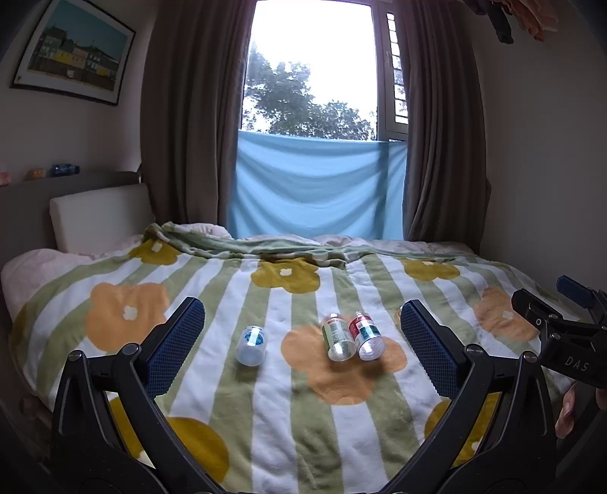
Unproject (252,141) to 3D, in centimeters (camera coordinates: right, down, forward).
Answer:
(-29.8, -53.8, 125.6)

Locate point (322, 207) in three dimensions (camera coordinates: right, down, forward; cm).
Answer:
(10.9, -16.1, 137.7)

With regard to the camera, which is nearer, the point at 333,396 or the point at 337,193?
the point at 333,396

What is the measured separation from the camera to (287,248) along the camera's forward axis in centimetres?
92.3

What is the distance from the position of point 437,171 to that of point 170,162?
1.49 meters

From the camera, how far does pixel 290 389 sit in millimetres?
360

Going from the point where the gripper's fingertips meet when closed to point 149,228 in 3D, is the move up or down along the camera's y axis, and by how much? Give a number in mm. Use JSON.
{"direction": "up", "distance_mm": 58}

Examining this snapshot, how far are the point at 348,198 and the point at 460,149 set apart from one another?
0.80 m

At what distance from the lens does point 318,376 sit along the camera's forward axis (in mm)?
397

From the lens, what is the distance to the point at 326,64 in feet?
3.98

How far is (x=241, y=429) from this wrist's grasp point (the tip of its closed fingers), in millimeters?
313

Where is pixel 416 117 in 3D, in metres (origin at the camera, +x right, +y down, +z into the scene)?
(0.651, -0.671, 1.117)

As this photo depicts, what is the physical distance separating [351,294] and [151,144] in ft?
4.13

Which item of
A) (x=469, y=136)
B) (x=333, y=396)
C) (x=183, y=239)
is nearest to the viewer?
(x=333, y=396)

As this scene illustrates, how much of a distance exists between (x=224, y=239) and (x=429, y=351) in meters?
0.95

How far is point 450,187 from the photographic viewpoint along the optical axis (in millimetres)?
1184

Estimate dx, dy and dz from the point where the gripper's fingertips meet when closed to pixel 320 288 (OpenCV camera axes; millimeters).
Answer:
(53, 138, 611)

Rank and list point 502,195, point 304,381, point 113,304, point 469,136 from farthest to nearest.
point 469,136 > point 502,195 > point 113,304 > point 304,381

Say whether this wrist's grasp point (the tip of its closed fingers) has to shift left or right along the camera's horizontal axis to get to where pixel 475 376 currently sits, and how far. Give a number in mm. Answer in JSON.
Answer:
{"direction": "right", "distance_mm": 57}

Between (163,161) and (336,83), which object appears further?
(336,83)

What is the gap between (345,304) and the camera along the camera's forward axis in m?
0.66

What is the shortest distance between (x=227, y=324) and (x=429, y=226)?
3.981ft

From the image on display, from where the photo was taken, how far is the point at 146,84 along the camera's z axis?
0.93 metres

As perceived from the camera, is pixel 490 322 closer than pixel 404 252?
Yes

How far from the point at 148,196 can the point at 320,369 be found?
1.21 meters

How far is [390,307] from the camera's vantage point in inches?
24.77

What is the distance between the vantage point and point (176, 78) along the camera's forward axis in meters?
0.95
